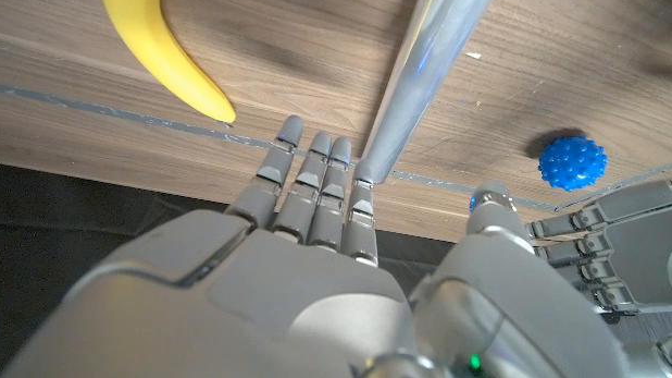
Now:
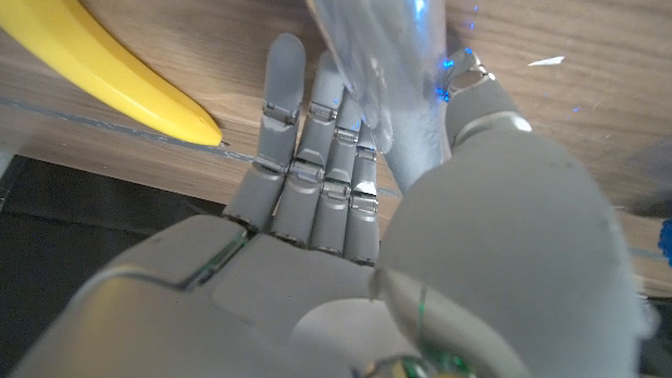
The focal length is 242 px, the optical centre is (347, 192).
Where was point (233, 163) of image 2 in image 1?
[229, 147]
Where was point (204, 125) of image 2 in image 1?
[226, 106]
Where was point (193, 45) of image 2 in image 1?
[236, 44]
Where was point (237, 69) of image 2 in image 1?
[263, 62]
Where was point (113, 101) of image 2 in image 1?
[167, 80]
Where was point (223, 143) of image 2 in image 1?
[229, 125]
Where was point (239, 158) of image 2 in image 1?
[237, 140]
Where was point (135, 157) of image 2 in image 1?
[122, 147]
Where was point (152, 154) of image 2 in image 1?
[146, 141]
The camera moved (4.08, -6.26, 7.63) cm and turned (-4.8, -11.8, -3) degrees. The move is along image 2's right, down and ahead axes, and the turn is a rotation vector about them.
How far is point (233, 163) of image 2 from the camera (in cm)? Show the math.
In image 1: (229, 147)
Lens distortion: small
Corrected for the turn = (229, 147) rotated by (4.8, 11.8, 3) degrees = (287, 125)
Parallax in x = 287 - 233 = 54 px
Pixels from centre = 287 - 347 = -60 px
Depth = (focal length * move right - pixels from centre * move ahead) / parallax = (242 * 4.08 - (-60) * 7.63) / 54 = (987.36 - (-457.8)) / 54 = 1445.16 / 54 = 26.8 cm
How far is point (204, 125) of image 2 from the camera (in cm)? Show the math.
In image 1: (226, 106)
Lens distortion: small
Corrected for the turn = (226, 106) rotated by (4.8, 11.8, 3) degrees = (285, 85)
Parallax in x = 285 - 204 = 81 px
Pixels from centre = 285 - 347 = -62 px
Depth = (focal length * move right - pixels from centre * move ahead) / parallax = (242 * 4.08 - (-62) * 7.63) / 81 = (987.36 - (-473.06)) / 81 = 1460.42 / 81 = 18.0 cm
